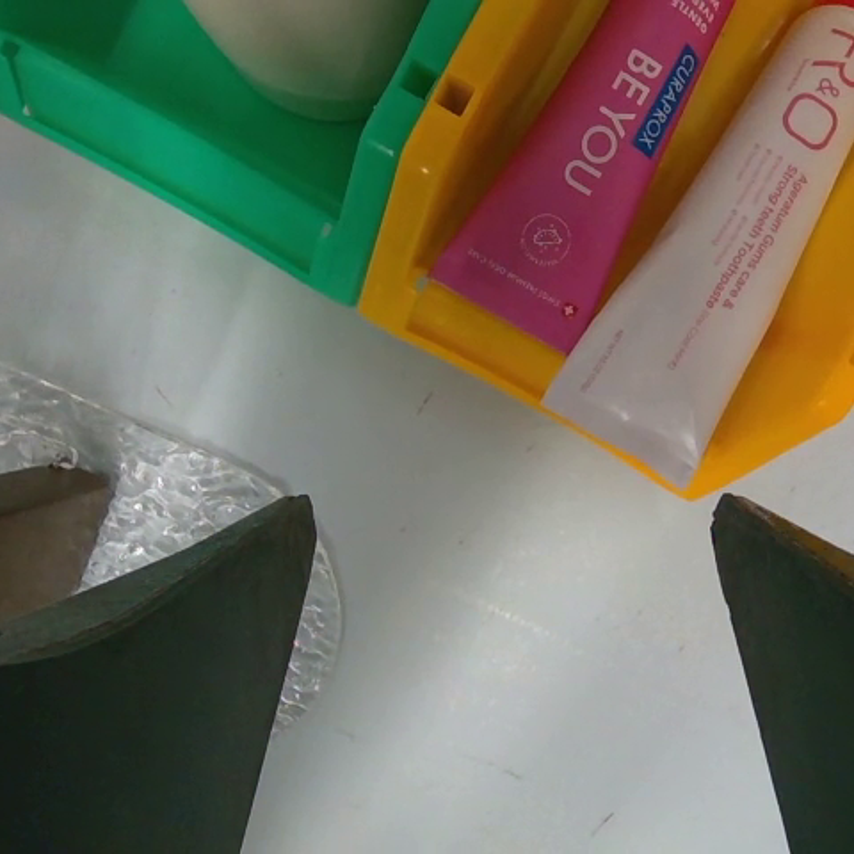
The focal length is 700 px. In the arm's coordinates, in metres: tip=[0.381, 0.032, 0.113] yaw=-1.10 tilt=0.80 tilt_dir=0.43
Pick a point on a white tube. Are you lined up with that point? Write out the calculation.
White tube: pixel (648, 381)
Spot straight below the gripper: (503, 455)
Error right in the picture ≈ 0.038 m
Error up in the picture ≈ 0.027 m
Picture right, in the arm's axes = (cos(yaw), sin(yaw)) = (cos(-1.10), sin(-1.10)) = (0.454, -0.891)
Picture up, in the arm's axes = (-sin(yaw), cos(yaw)) = (0.891, 0.454)
Move = error right × picture right + error up × picture up = 0.038 × (0.454, -0.891) + 0.027 × (0.891, 0.454) = (0.041, -0.022) m
Goal = tip + move = (0.381, 0.032) + (0.041, -0.022) = (0.422, 0.010) m
Length of the move = √(0.041² + (-0.022)²) = 0.047 m
Lined up (within 0.02 m)? 0.047 ≥ 0.02, so no
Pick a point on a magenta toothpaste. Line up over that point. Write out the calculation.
Magenta toothpaste: pixel (534, 253)
Spot straight below the gripper: (503, 455)
Error right in the picture ≈ 0.008 m
Error up in the picture ≈ 0.061 m
Picture right, in the arm's axes = (cos(yaw), sin(yaw)) = (cos(-1.10), sin(-1.10)) = (0.454, -0.891)
Picture up, in the arm's axes = (-sin(yaw), cos(yaw)) = (0.891, 0.454)
Move = error right × picture right + error up × picture up = 0.008 × (0.454, -0.891) + 0.061 × (0.891, 0.454) = (0.058, 0.021) m
Goal = tip + move = (0.381, 0.032) + (0.058, 0.021) = (0.439, 0.053) m
Length of the move = √(0.058² + 0.021²) = 0.062 m
Lined up already (within 0.02 m)? 0.062 ≥ 0.02, so no
